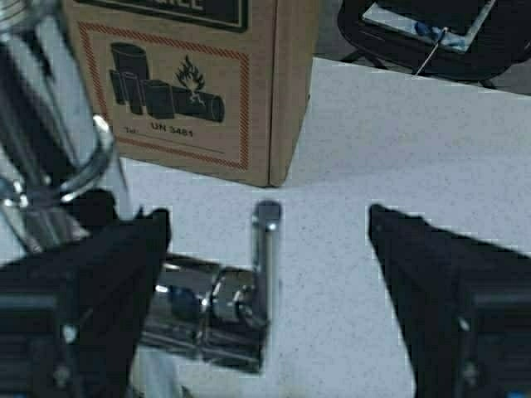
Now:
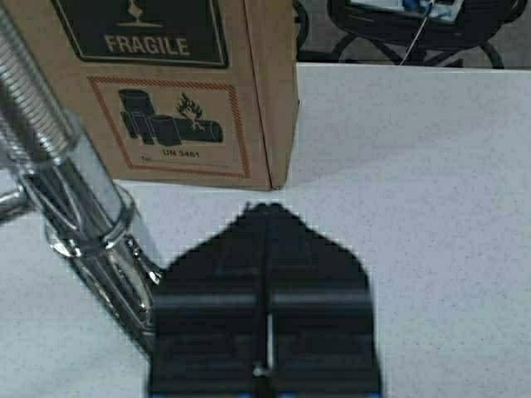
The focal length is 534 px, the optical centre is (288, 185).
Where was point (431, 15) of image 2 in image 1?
[442, 42]
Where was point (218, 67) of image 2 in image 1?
[233, 30]
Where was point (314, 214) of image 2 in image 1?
[314, 220]
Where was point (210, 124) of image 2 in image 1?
[211, 99]
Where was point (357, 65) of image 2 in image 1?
[375, 69]
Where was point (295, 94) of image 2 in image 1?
[308, 86]
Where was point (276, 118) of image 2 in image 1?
[289, 103]
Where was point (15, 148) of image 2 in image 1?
out of view
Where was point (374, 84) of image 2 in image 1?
[392, 91]
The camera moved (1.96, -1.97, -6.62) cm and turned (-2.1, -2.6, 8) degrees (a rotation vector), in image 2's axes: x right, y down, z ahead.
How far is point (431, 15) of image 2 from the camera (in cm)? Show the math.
In image 1: (442, 42)
Lens distortion: small
With the camera's turn undone = (442, 42) rotated by (2.1, 2.6, -8) degrees = (447, -4)
Parallax in y = -4 - 15 = -19 px
Pixels from centre = -4 - 185 = -189 px
Depth = (focal length × move down - pixels from centre × move ahead) / parallax = (534 × (-1.97) - (-189) × (-6.62)) / (-19) = (-1051.98 - 1251.18) / (-19) = -2303.16 / (-19) = 121.2 cm
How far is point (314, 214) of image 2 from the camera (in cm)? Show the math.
In image 1: (314, 220)
Lens distortion: small
With the camera's turn undone = (314, 220) rotated by (2.1, 2.6, -8) degrees = (341, 195)
Parallax in x = 341 - 314 = 27 px
Pixels from centre = 341 - 288 = 53 px
Depth = (focal length × move right - pixels from centre × move ahead) / parallax = (534 × 1.96 - 53 × (-6.62)) / 27 = (1046.64 - (-350.86)) / 27 = 1397.5 / 27 = 51.8 cm
